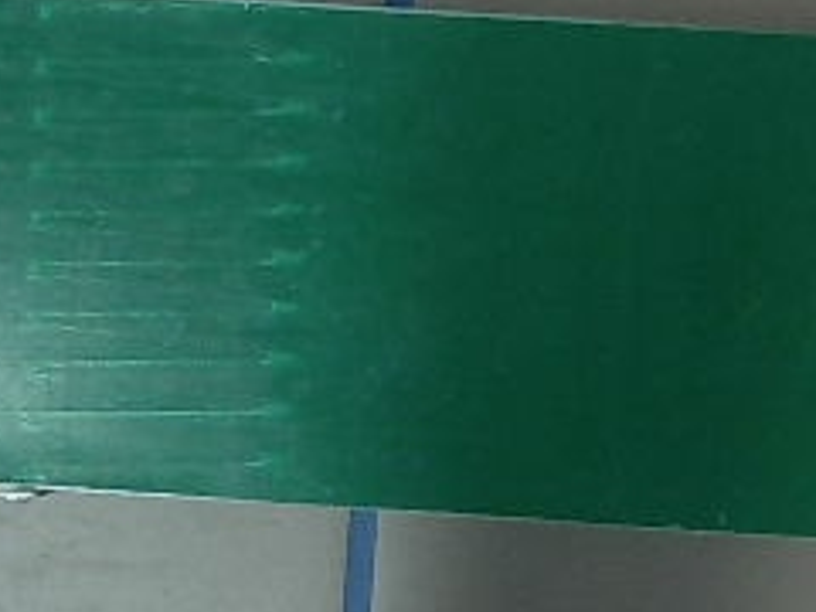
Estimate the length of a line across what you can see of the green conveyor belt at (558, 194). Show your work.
Real size ~ 14.7 cm
Opposite edges: (538, 516), (569, 20)
Size in pixels = sqrt((569 - 538)**2 + (516 - 20)**2) = 497 px
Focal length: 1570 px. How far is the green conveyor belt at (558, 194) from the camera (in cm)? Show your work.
Distance = focal length * real size / size in pixels = 1570 * 14.7 / 497 = 46.4 cm
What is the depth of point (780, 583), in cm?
54.3
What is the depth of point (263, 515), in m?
0.545
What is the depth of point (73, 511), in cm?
54.6
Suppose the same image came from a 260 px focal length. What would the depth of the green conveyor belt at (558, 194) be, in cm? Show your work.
Distance = focal length * real size / size in pixels = 260 * 14.7 / 497 = 7.7 cm
